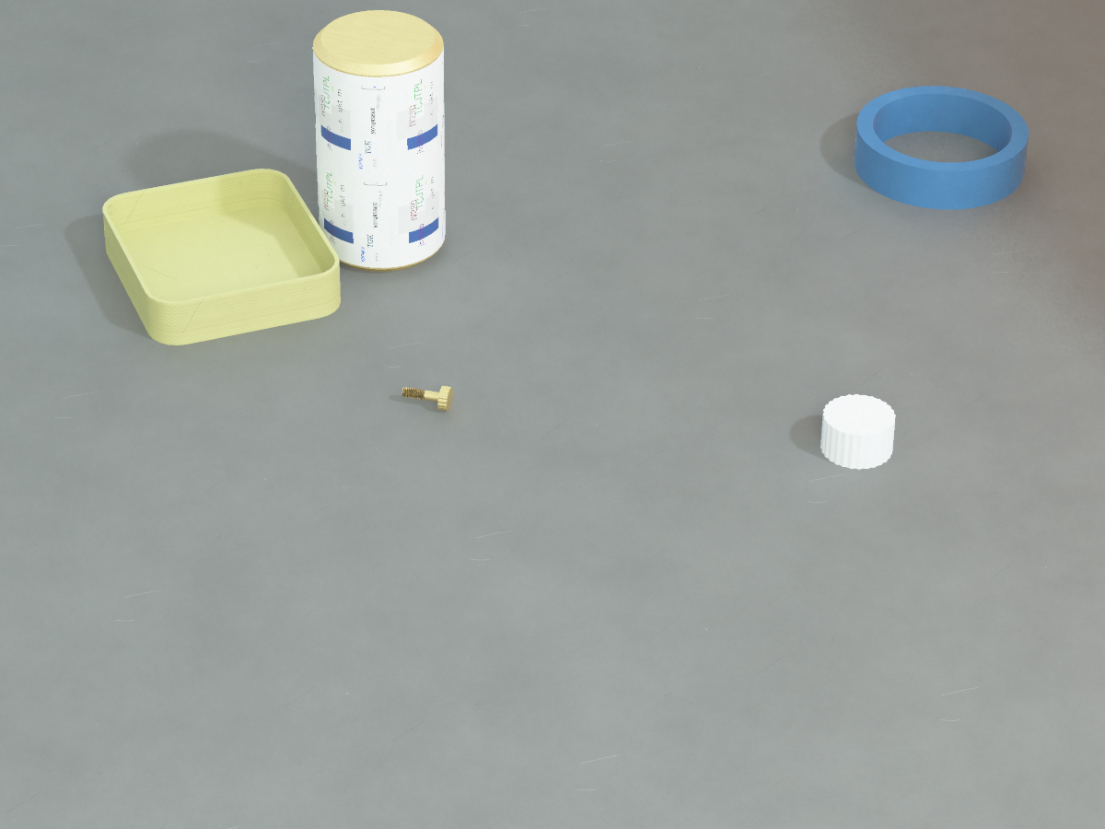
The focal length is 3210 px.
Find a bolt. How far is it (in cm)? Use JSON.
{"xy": [432, 396], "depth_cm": 156.4}
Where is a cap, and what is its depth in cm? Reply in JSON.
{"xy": [857, 431], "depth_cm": 152.2}
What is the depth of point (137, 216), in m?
1.693
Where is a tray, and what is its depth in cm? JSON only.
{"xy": [221, 256], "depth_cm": 167.5}
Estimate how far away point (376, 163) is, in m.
1.628
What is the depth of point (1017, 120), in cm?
176.1
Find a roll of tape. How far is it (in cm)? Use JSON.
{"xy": [940, 177], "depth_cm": 171.7}
